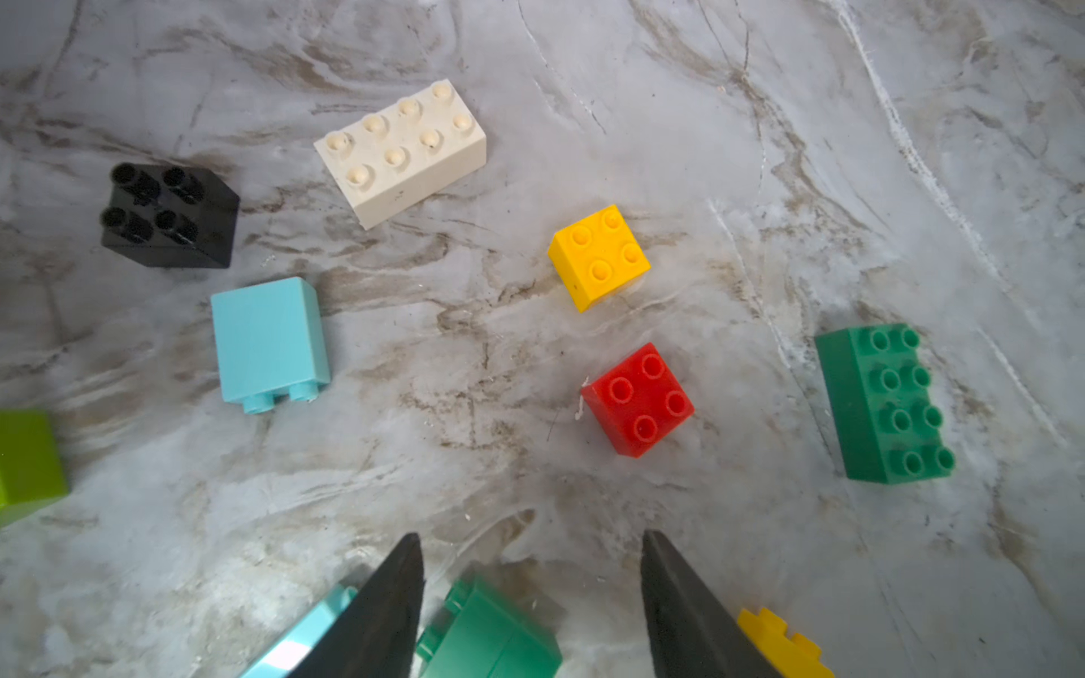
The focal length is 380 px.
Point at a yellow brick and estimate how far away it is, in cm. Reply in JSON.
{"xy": [597, 255], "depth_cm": 16.2}
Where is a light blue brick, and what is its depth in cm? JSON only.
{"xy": [269, 335], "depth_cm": 14.1}
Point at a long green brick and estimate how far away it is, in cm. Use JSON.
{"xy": [887, 417], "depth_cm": 16.1}
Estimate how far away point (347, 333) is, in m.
0.160
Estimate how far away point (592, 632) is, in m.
0.149
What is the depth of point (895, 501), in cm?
17.7
